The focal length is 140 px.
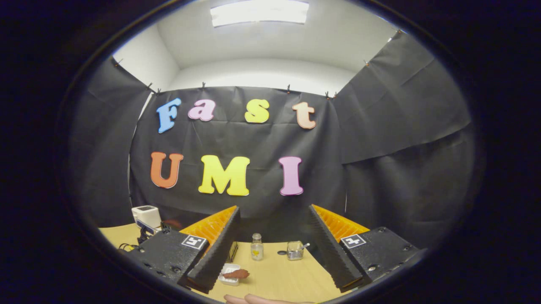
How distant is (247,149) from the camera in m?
0.940

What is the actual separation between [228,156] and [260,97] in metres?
0.627

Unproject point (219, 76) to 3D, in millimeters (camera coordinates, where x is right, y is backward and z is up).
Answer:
(-641, -1323, 1110)

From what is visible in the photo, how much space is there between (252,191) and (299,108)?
827mm

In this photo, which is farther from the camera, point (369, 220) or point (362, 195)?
point (362, 195)

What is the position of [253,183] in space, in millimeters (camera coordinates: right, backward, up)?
(-122, -882, -212)

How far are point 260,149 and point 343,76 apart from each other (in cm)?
188.0

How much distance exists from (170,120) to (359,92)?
150.0 cm

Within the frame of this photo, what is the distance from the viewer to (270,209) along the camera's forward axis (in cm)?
84.2

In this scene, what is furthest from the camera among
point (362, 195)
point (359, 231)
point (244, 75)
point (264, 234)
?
point (244, 75)

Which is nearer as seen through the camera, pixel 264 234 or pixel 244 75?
pixel 264 234

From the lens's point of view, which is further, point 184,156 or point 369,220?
point 184,156

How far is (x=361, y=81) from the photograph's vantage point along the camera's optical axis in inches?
27.45

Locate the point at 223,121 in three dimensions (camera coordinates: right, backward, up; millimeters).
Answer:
(-369, -964, 289)

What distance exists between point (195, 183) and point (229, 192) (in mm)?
257

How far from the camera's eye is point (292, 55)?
1488mm

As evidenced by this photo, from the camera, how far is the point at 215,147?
910mm

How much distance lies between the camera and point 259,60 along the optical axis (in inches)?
58.12

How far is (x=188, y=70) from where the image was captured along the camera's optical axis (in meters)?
1.355

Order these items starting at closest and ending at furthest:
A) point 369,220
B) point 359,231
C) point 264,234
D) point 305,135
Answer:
1. point 359,231
2. point 369,220
3. point 264,234
4. point 305,135

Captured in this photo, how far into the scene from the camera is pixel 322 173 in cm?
92.9

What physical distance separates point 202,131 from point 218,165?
321 mm

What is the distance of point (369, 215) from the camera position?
22.41 inches
